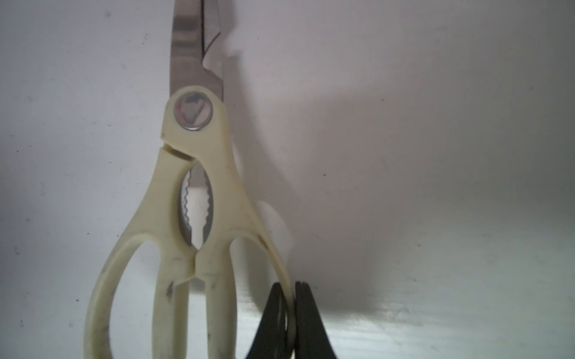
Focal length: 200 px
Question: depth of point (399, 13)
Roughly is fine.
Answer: approximately 9cm

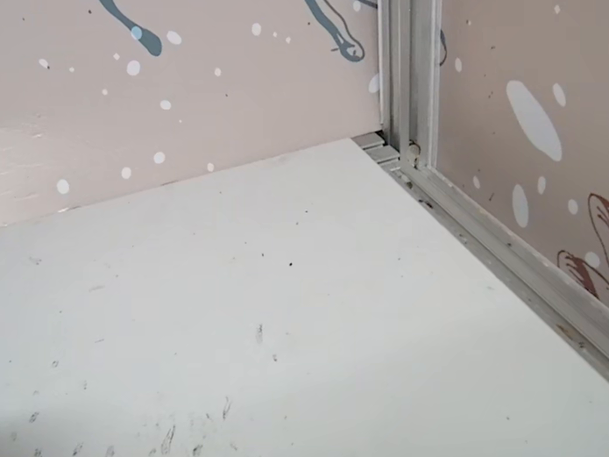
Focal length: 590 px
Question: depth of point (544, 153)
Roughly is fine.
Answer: approximately 40cm

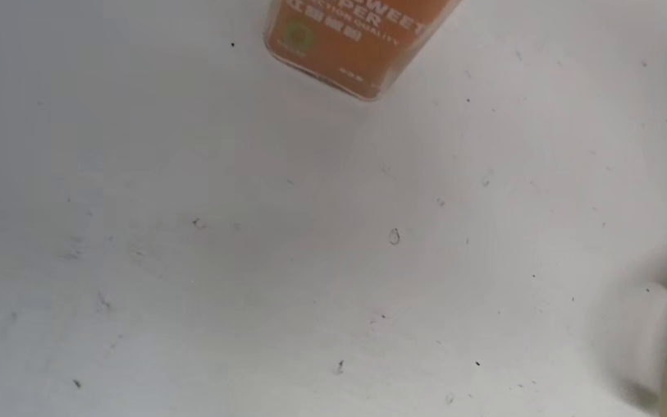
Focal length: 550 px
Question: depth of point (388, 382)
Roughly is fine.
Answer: approximately 19cm

